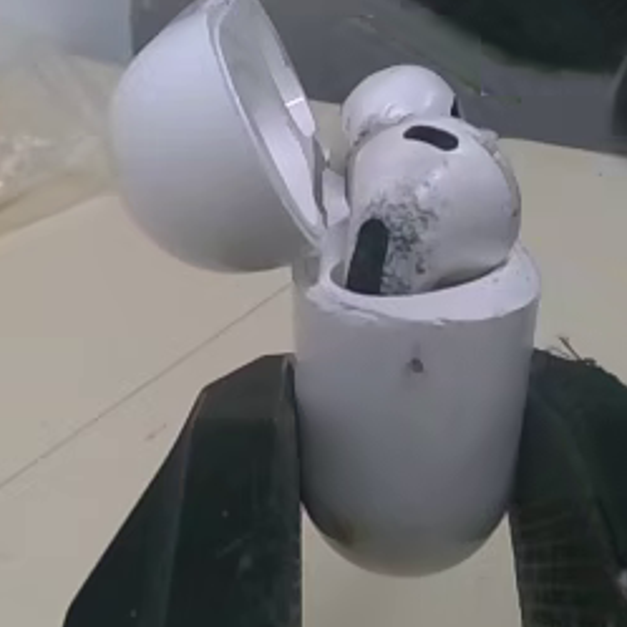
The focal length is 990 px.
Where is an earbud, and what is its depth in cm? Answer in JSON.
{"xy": [434, 197], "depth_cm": 7.5}
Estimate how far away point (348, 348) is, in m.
0.07
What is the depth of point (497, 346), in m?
0.07
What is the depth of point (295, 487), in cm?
7.4
